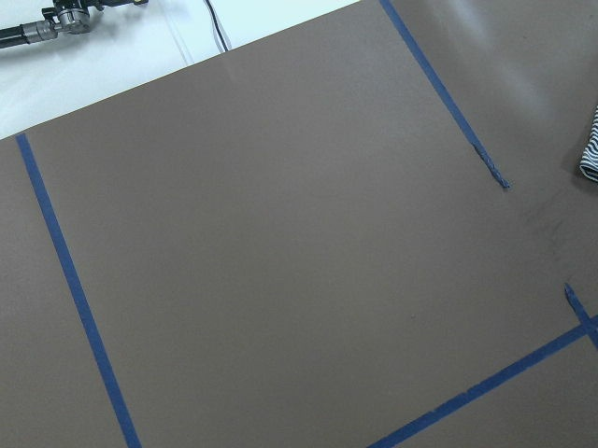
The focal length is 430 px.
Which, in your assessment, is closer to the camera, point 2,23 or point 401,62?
point 401,62

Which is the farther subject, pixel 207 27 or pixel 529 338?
pixel 207 27

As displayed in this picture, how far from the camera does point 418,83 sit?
1.489ft

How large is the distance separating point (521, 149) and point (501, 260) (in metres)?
0.120

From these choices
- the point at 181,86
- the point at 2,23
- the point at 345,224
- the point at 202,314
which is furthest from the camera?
the point at 2,23

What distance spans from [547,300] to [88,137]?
1.515 feet

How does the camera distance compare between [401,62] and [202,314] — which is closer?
[202,314]

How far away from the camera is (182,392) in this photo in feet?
1.206

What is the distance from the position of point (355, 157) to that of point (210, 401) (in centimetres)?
26.1

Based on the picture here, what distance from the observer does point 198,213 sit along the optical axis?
1.338 ft

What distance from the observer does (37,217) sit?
400 millimetres

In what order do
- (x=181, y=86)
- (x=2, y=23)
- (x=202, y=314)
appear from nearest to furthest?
(x=202, y=314) → (x=181, y=86) → (x=2, y=23)

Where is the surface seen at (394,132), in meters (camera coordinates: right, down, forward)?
(0.096, -0.095, 0.439)

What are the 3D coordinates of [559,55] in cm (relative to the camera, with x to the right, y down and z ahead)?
(28.3, -18.7, 47.1)

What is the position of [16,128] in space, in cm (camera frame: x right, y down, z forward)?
(-33.1, -11.5, 50.6)

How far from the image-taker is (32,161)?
413mm

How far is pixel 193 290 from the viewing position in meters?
0.390

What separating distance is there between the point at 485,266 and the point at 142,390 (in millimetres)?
326

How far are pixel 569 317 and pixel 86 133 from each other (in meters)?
0.489

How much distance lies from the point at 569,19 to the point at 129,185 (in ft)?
1.667

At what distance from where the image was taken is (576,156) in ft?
1.448

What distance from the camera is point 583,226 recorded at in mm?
423

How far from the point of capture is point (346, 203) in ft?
1.368
